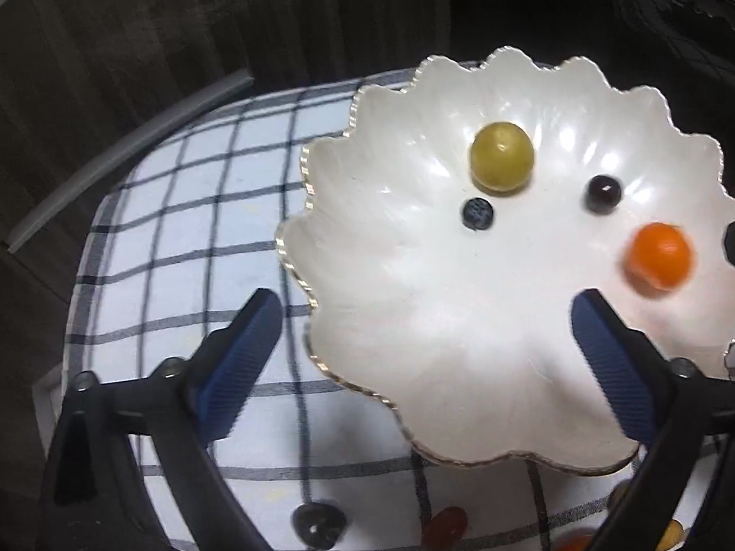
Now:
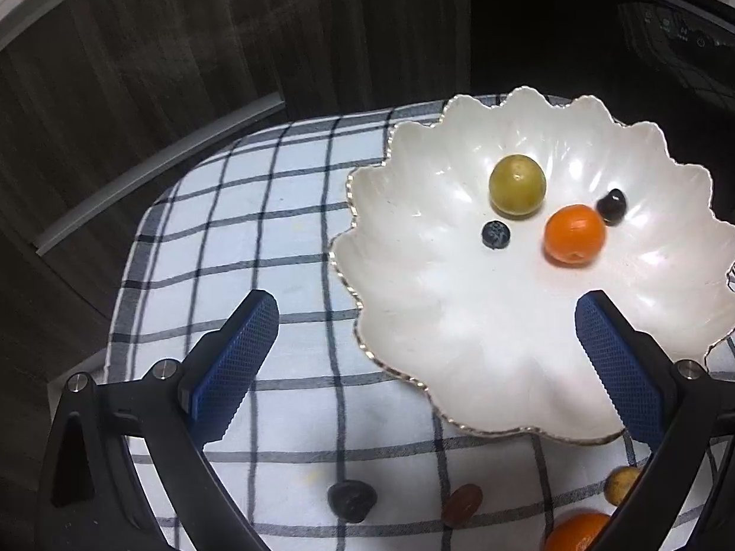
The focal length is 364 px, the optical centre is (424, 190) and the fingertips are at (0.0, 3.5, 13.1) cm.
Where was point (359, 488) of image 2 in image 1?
[326, 511]
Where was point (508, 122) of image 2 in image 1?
[490, 86]
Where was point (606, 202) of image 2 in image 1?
[599, 181]
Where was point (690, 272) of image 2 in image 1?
[700, 256]
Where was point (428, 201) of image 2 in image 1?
[399, 176]
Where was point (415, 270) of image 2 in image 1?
[382, 257]
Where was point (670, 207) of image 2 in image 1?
[676, 182]
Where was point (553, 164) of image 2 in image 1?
[542, 133]
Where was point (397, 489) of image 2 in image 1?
[371, 511]
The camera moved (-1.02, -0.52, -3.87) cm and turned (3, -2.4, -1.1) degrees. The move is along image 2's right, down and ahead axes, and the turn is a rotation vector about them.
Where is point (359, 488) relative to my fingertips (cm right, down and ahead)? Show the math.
Match in image 1: (326, 511)
Lens distortion: too large to triangulate
Depth by eye: about 15.2 cm
Right of the camera: about -3.7 cm
Down from the camera: about 16.8 cm
From the fingertips = (right, down, depth) - fingertips = (-3.7, 16.8, 15.2) - (0.0, 3.5, 13.1) = (-3.7, 13.3, 2.1) cm
Is that point where the fingertips would close? no
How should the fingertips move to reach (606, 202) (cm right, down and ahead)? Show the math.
Match in image 1: (599, 181)
Lens distortion: too large to triangulate
Depth by eye: about 28.1 cm
Right of the camera: about 15.4 cm
Down from the camera: about 1.0 cm
From the fingertips = (right, down, depth) - fingertips = (15.4, 1.0, 28.1) - (0.0, 3.5, 13.1) = (15.4, -2.5, 15.0) cm
Is that point where the fingertips would close? no
